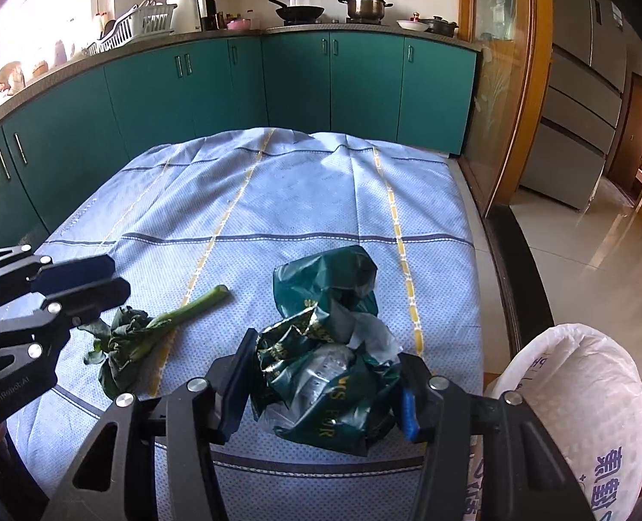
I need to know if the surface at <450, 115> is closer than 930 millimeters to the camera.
no
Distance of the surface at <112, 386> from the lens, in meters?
About 0.112 meters.
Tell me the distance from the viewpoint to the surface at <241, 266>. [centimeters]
Its depth is about 19.4 centimeters.
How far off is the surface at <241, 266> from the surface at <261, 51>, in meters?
About 1.699 meters.
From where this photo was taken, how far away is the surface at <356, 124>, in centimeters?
It's about 150.1 centimeters away.
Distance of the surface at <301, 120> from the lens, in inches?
Its depth is about 61.4 inches.
